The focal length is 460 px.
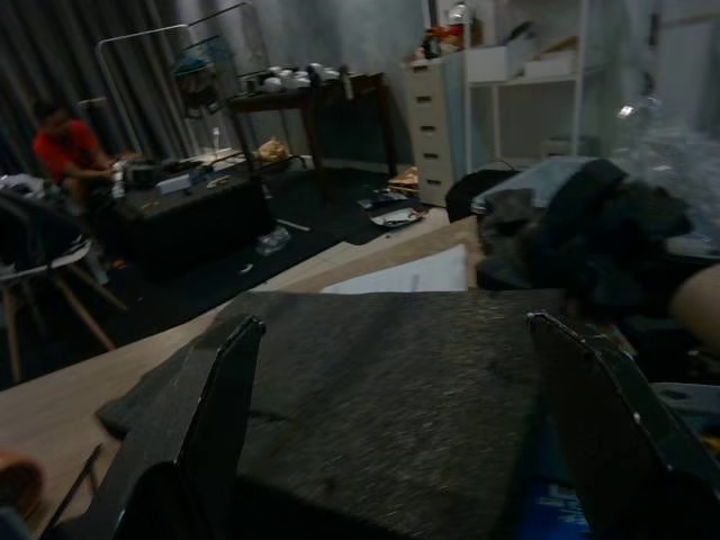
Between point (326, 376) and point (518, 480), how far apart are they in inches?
4.33

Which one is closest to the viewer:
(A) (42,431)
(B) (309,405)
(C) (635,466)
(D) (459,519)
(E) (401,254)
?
(C) (635,466)

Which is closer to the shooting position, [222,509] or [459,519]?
[222,509]

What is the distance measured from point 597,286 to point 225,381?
257 millimetres

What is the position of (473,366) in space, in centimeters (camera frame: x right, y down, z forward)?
(5.2, 4.6, 22.1)

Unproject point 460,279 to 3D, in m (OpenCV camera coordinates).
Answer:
(0.080, 0.008, 0.389)

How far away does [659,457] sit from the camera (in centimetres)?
6.4

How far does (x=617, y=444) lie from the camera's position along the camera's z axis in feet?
0.24

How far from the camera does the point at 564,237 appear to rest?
0.28m

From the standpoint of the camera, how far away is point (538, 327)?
0.11 meters

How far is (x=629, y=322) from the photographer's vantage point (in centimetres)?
27.2

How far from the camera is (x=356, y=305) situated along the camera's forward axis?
1.004 feet

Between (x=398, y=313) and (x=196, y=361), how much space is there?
0.679ft

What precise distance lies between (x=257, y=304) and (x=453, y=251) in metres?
0.20

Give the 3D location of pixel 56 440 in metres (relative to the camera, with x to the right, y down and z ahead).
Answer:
(-0.233, 0.128, 0.346)

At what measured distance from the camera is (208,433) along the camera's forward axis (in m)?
0.07

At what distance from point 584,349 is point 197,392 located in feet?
0.23

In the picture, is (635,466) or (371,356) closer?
(635,466)

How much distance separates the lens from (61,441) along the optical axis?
1.126 ft

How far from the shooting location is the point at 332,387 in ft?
0.77

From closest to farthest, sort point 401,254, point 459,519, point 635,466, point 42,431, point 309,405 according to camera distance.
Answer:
point 635,466, point 459,519, point 309,405, point 42,431, point 401,254

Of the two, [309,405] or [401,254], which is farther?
[401,254]

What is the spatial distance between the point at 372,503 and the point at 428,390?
0.06m
